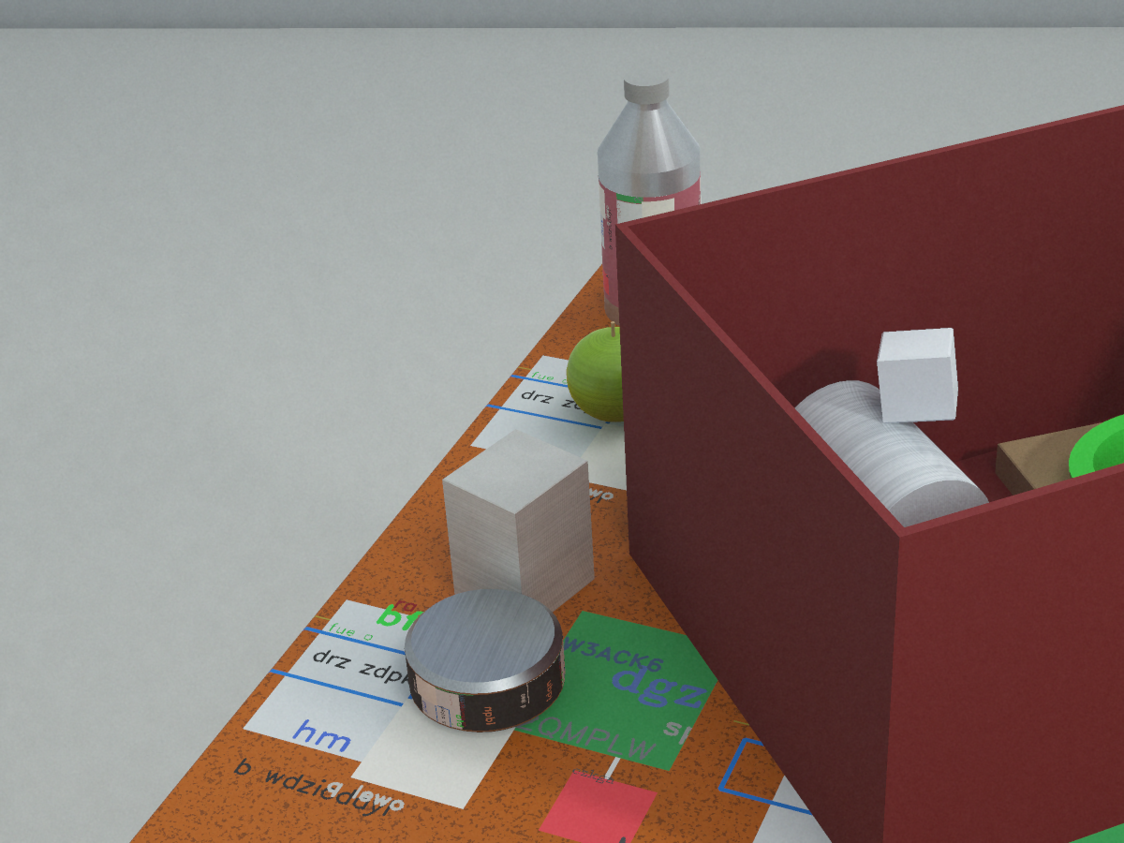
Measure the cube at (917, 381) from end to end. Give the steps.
Real span ≈ 5.0 cm
Endpoints: (914, 331), (920, 420)
Span in pixels = sqrt((920 - 914)^2 + (420 - 331)^2) = 89 px
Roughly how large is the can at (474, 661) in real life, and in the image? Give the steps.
Real span ≈ 8.3 cm
Endpoints: (407, 667), (563, 654)
Span in pixels = sqrt((563 - 407)^2 + (667 - 654)^2) = 157 px
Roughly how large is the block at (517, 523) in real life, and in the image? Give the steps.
Real span ≈ 9.5 cm
Endpoints: (512, 431), (522, 594)
Span in pixels = sqrt((522 - 512)^2 + (594 - 431)^2) = 163 px
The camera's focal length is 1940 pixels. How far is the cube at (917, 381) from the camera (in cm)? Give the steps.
Distance = focal length * real span / span in pixels = 1940 * 5.0 / 89 = 109.0 cm
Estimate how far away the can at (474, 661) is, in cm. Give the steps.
Distance = focal length * real span / span in pixels = 1940 * 8.3 / 157 = 102.6 cm
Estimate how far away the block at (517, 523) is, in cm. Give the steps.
Distance = focal length * real span / span in pixels = 1940 * 9.5 / 163 = 113.1 cm
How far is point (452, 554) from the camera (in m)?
1.098
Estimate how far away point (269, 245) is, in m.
3.227
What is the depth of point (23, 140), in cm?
362.5
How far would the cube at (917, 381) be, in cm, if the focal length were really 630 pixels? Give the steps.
Distance = focal length * real span / span in pixels = 630 * 5.0 / 89 = 35.4 cm
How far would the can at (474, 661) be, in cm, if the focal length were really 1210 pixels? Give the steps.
Distance = focal length * real span / span in pixels = 1210 * 8.3 / 157 = 64.0 cm
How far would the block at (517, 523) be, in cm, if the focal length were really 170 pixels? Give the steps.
Distance = focal length * real span / span in pixels = 170 * 9.5 / 163 = 9.9 cm
